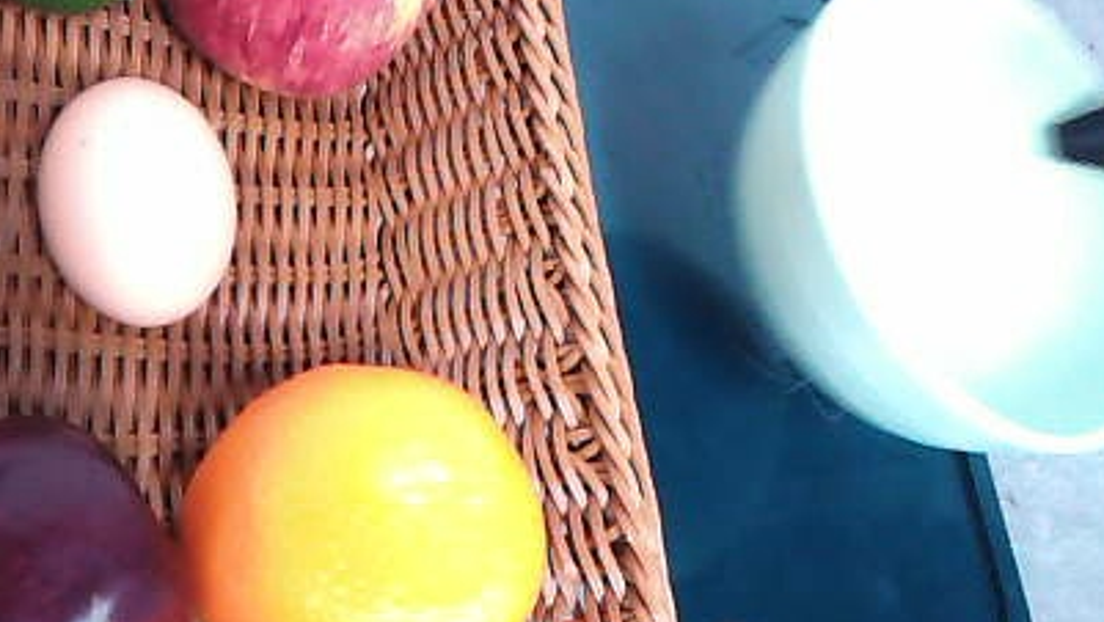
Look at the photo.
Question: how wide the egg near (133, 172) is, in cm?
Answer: 4.2 cm.

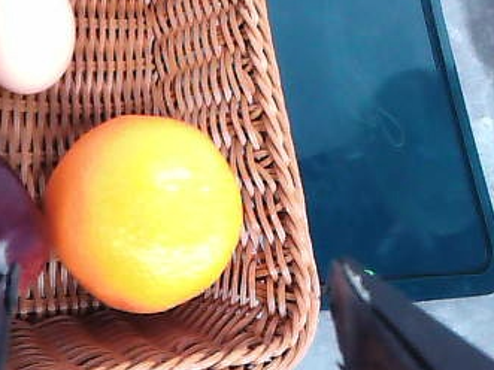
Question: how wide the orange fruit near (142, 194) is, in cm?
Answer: 7.3 cm.

